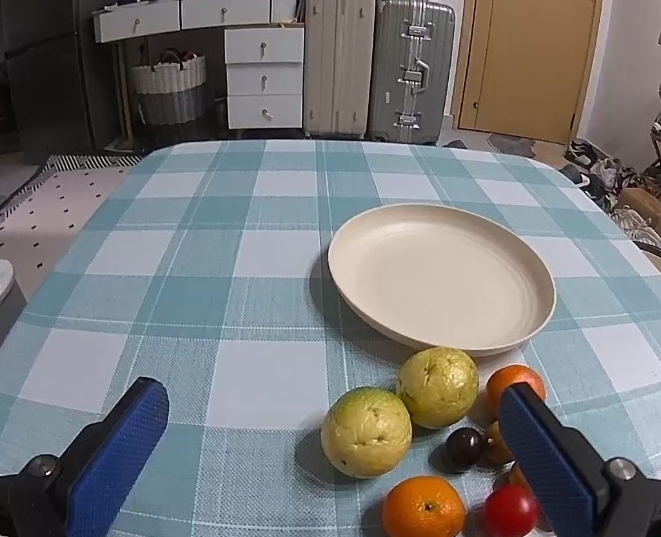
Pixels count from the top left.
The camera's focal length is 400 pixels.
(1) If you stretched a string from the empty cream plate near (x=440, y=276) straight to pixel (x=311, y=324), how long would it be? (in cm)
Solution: 12.5
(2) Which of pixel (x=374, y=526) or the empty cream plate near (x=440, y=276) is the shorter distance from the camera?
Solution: pixel (x=374, y=526)
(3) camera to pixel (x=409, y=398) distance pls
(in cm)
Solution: 21.0
